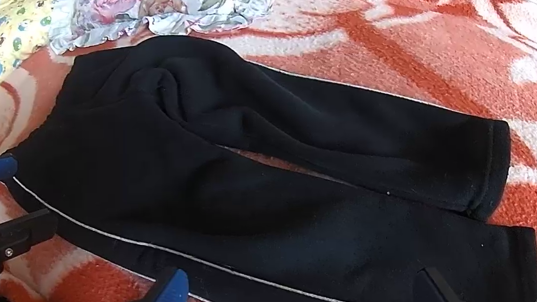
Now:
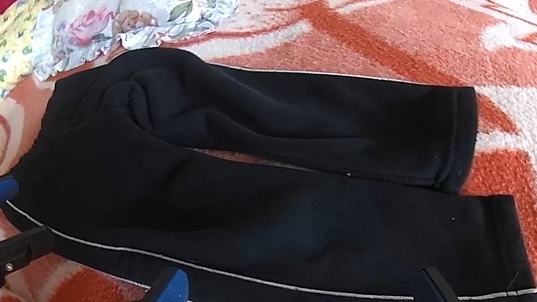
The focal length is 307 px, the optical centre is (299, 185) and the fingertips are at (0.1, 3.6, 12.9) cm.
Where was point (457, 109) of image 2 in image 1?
[492, 142]
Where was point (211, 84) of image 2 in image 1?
[249, 82]
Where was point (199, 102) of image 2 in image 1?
[235, 99]
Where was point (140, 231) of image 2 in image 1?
[165, 228]
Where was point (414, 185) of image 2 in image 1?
[448, 210]
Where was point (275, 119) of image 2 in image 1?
[315, 128]
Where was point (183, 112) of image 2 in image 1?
[218, 107]
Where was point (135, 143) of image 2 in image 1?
[163, 134]
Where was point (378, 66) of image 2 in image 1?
[414, 87]
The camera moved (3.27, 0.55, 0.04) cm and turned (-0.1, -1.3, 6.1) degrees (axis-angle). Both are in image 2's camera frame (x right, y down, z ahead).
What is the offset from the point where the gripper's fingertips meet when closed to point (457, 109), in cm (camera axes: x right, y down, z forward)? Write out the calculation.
In image 1: (492, 142)
Lens distortion: too large to triangulate
Estimated depth ≈ 18.8 cm
Right of the camera ≈ 11.0 cm
Down from the camera ≈ -5.3 cm
From the fingertips = (right, down, depth) - fingertips = (11.0, -5.3, 18.8) - (0.1, 3.6, 12.9) = (10.9, -8.9, 5.9) cm
If I closed now, would that point be between the fingertips? no
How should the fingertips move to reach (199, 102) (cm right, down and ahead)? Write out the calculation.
In image 1: (235, 99)
Lens distortion: too large to triangulate
Estimated depth ≈ 26.8 cm
Right of the camera ≈ -9.3 cm
Down from the camera ≈ -7.8 cm
From the fingertips = (right, down, depth) - fingertips = (-9.3, -7.8, 26.8) - (0.1, 3.6, 12.9) = (-9.4, -11.4, 13.9) cm
If I closed now, would that point be between the fingertips? no
